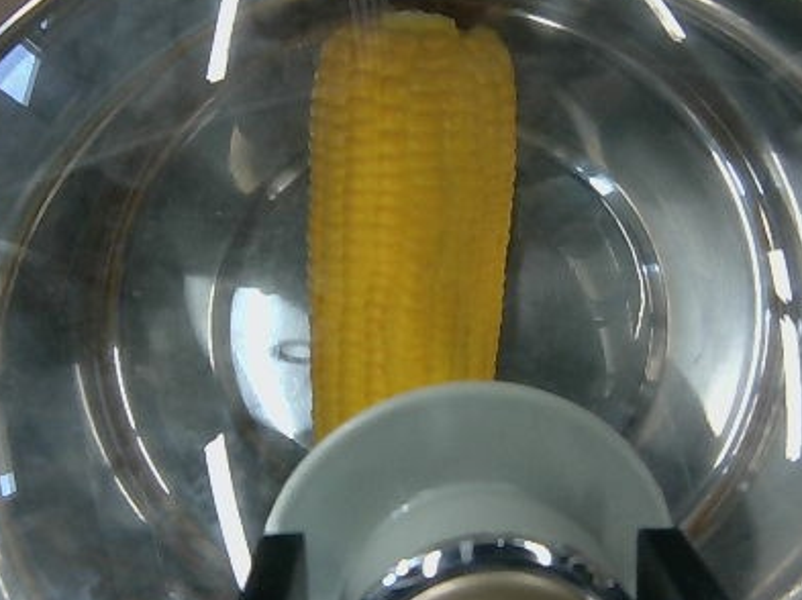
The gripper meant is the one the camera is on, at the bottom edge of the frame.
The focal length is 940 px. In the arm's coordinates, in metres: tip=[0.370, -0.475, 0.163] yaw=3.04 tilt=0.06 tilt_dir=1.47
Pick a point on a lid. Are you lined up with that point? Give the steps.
Lid: at (772, 270)
Where the gripper would land: (470, 578)
Gap right in the picture ~ 0.091 m
Gap up in the picture ~ 0.029 m
Picture right, in the arm's axes = (cos(yaw), sin(yaw)) = (cos(3.04), sin(3.04)) = (-0.995, 0.101)
Picture up, in the arm's axes = (-sin(yaw), cos(yaw)) = (-0.101, -0.995)
Move = gap right * picture right + gap up * picture up = 0.091 * (-0.995, 0.101) + 0.029 * (-0.101, -0.995) = (-0.093, -0.020) m
New position = tip + move = (0.370, -0.475) + (-0.093, -0.020) = (0.277, -0.495) m
Length of the move = sqrt((-0.093)**2 + (-0.020)**2) = 0.095 m
Lined up (within 0.02 m)? 0.095 >= 0.02, so no
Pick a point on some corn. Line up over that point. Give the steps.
Corn: at (415, 96)
Where the gripper would land: (470, 578)
Gap right in the picture ~ -0.007 m
Gap up in the picture ~ 0.080 m
Picture right, in the arm's axes = (cos(yaw), sin(yaw)) = (cos(3.04), sin(3.04)) = (-0.995, 0.101)
Picture up, in the arm's axes = (-sin(yaw), cos(yaw)) = (-0.101, -0.995)
Move = gap right * picture right + gap up * picture up = -0.007 * (-0.995, 0.101) + 0.080 * (-0.101, -0.995) = (-0.001, -0.080) m
New position = tip + move = (0.370, -0.475) + (-0.001, -0.080) = (0.369, -0.555) m
Length of the move = sqrt((-0.001)**2 + (-0.080)**2) = 0.080 m
Lined up already (within 0.02 m)? 0.080 >= 0.02, so no
